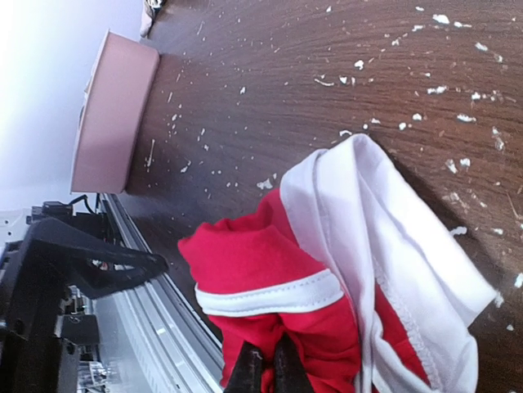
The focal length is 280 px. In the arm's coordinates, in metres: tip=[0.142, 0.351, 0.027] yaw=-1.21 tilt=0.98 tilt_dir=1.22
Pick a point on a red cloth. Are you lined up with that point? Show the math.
Red cloth: at (249, 253)
Going straight down, the gripper lands at: (269, 343)
Gap right in the picture: about 0.015 m (measured in the arm's xy plane; from this camera angle, the point appears left of the landing spot)
Gap up in the picture: about 0.035 m
Picture right, in the arm's axes = (cos(yaw), sin(yaw)) = (cos(-1.21), sin(-1.21)) = (0.353, -0.936)
Picture up, in the arm's axes = (-sin(yaw), cos(yaw)) = (0.936, 0.353)
Move = gap right * picture right + gap up * picture up = 0.015 * (0.353, -0.936) + 0.035 * (0.936, 0.353) = (0.038, -0.002) m
Goal = tip + move = (0.142, 0.351) + (0.038, -0.002) = (0.180, 0.349) m
Distance to move = sqrt(0.038^2 + (-0.002)^2) = 0.038 m
Lined up (within 0.02 m)? 0.038 >= 0.02, so no
